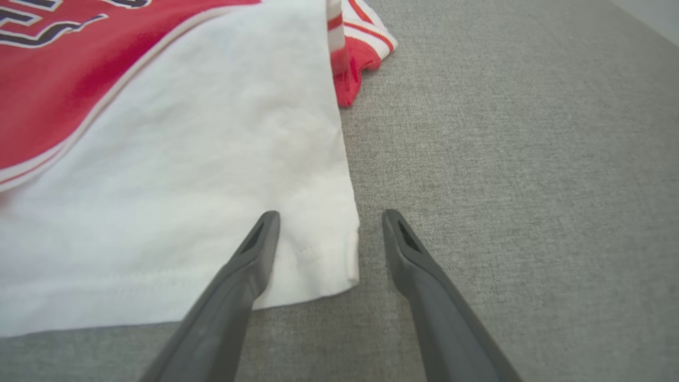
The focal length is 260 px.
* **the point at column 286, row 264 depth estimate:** 9.4 cm
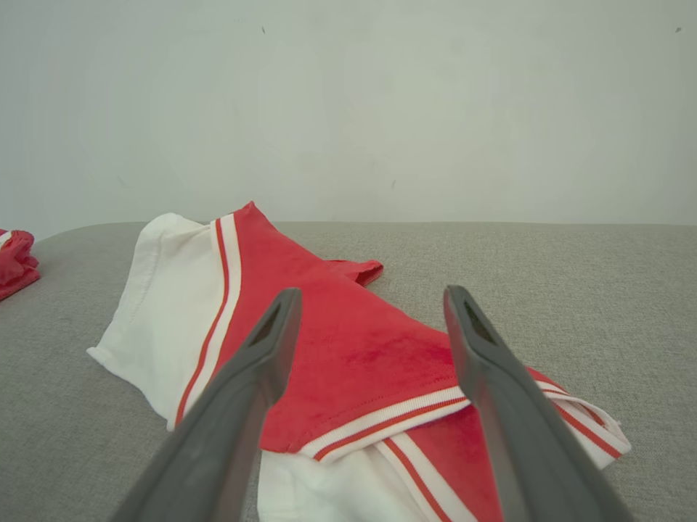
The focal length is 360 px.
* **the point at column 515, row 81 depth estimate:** 49.2 cm
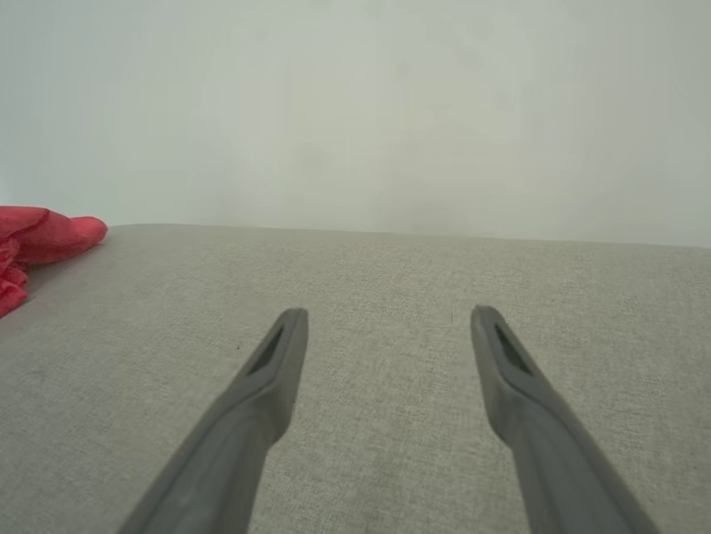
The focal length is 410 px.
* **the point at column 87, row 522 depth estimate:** 16.9 cm
